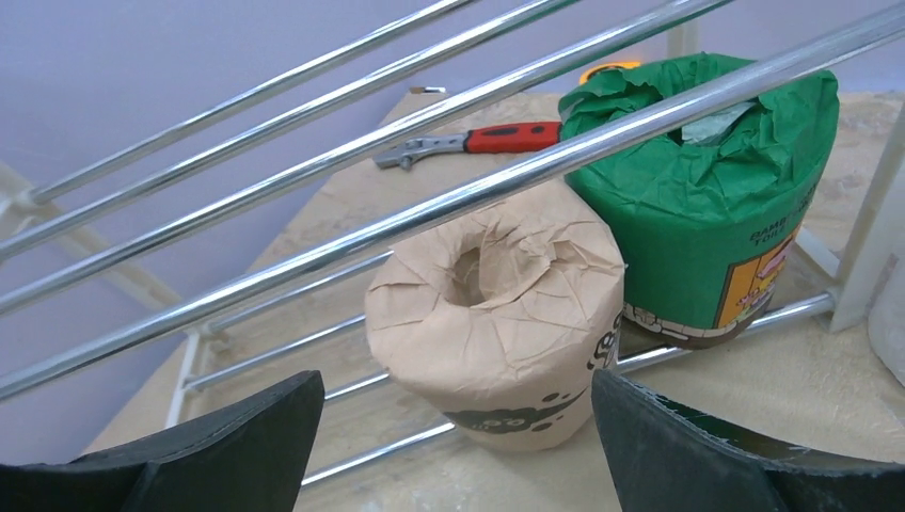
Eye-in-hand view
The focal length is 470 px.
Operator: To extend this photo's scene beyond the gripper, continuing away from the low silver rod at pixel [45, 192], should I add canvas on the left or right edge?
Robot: right
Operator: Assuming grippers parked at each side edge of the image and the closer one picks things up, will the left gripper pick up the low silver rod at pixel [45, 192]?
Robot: yes
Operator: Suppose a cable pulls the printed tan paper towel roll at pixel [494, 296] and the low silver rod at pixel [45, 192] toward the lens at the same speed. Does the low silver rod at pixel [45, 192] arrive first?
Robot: no
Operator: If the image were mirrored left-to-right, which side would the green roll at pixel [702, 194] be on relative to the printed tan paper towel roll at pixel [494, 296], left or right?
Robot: left
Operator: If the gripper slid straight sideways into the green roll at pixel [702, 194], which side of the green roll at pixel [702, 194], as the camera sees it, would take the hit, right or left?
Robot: left
